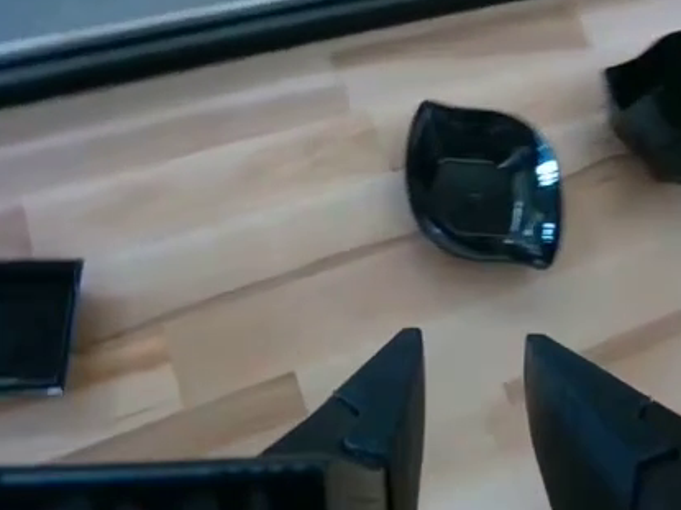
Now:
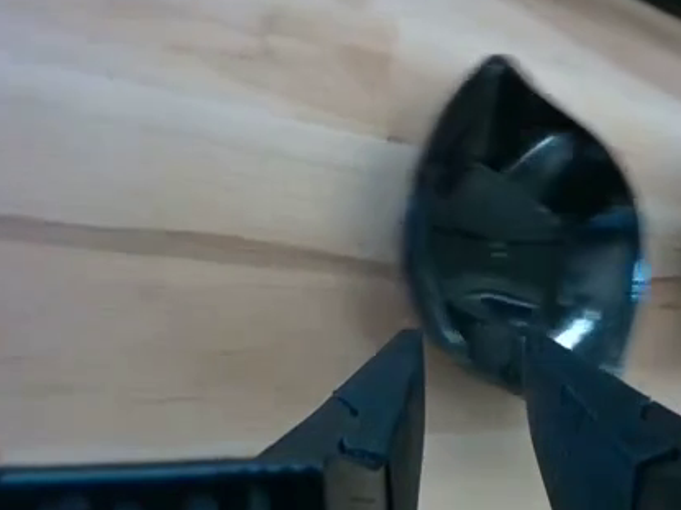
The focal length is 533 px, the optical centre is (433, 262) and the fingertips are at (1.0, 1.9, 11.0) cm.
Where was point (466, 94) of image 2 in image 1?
[415, 130]
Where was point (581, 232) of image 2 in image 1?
[506, 170]
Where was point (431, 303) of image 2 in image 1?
[436, 238]
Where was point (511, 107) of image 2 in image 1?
[441, 126]
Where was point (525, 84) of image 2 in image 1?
[445, 106]
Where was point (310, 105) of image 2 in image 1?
[347, 175]
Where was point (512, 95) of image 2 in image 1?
[439, 120]
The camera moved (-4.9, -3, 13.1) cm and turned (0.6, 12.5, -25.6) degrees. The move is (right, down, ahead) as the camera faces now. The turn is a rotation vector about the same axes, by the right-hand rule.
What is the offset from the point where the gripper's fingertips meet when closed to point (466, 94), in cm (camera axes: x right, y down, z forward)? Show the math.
Match in image 1: (415, 130)
Lens distortion: small
With the camera's turn undone = (415, 130) rotated by (-0.6, -12.5, 25.6) degrees = (360, 113)
Parallax in x = 360 - 466 = -106 px
Pixels from centre = 360 - 433 = -73 px
Depth = (focal length · move right - pixels from centre · move ahead) / parallax = (533 · (-4.9) - (-73) · 13.1) / (-106) = (-2611.7 - (-956.3)) / (-106) = -1655.4 / (-106) = 15.6 cm
Right of the camera = (x - centre x) · depth / focal length = (466 - 433) · 15.6 / 533 = 1.0 cm
Down from the camera = (y - centre y) · depth / focal length = (94 - 262) · 15.6 / 533 = -4.9 cm
Offset = (right, down, depth) - fingertips = (1.0, -4.9, 15.6) - (1.0, 1.9, 11.0) = (0.0, -6.8, 4.6) cm
Between the fingers? no
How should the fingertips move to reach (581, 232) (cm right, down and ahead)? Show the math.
Match in image 1: (506, 170)
Lens distortion: small
With the camera's turn undone = (506, 170) rotated by (-0.6, -12.5, 25.6) degrees = (424, 191)
Parallax in x = 424 - 581 = -157 px
Pixels from centre = 424 - 433 = -9 px
Depth = (focal length · move right - pixels from centre · move ahead) / parallax = (533 · (-4.9) - (-9) · 13.1) / (-157) = (-2611.7 - (-117.9)) / (-157) = -2493.8 / (-157) = 15.9 cm
Right of the camera = (x - centre x) · depth / focal length = (581 - 433) · 15.9 / 533 = 4.4 cm
Down from the camera = (y - centre y) · depth / focal length = (232 - 262) · 15.9 / 533 = -0.9 cm
Offset = (right, down, depth) - fingertips = (4.4, -0.9, 15.9) - (1.0, 1.9, 11.0) = (3.4, -2.8, 4.9) cm
Between the fingers? no
